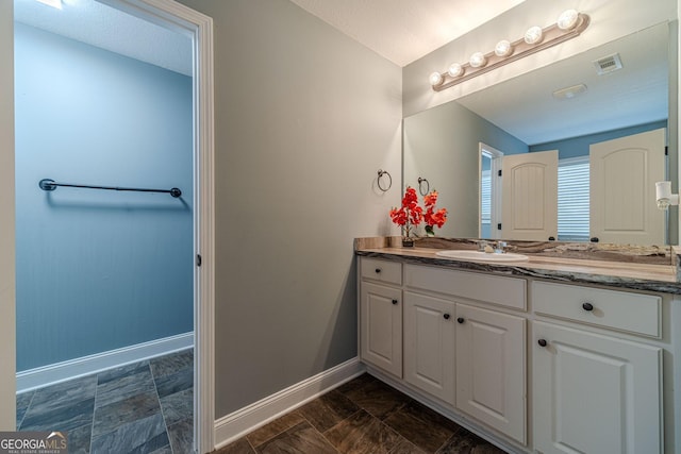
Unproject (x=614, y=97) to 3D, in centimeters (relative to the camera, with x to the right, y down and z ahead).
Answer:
(136, -64, 129)

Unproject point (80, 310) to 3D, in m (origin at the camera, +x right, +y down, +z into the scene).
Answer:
(-1.82, 0.59, 1.82)

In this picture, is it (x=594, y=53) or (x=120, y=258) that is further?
(x=120, y=258)

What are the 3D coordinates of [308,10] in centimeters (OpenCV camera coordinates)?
(-19, -130, 157)

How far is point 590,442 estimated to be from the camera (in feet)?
3.06

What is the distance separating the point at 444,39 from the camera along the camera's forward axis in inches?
72.1

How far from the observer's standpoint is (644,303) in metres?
0.83

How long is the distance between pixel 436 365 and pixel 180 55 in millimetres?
2777

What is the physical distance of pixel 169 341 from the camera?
219 cm

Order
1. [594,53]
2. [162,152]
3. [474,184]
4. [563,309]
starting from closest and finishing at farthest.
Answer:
[563,309] → [594,53] → [474,184] → [162,152]

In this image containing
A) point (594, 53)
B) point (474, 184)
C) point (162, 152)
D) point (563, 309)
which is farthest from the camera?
point (162, 152)

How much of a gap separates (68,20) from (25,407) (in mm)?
2342

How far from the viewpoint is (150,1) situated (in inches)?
41.8

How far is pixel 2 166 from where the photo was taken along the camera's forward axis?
78cm

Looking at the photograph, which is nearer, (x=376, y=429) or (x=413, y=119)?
(x=376, y=429)

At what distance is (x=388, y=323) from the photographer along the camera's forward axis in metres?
1.63

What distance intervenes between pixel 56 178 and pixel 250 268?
5.17ft

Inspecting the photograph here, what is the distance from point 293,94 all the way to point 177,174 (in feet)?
4.56

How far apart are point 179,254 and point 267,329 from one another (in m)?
1.33

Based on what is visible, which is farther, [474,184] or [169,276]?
[169,276]

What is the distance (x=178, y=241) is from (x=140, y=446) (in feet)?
4.71

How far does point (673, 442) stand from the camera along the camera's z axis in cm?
81

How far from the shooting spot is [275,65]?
4.74ft
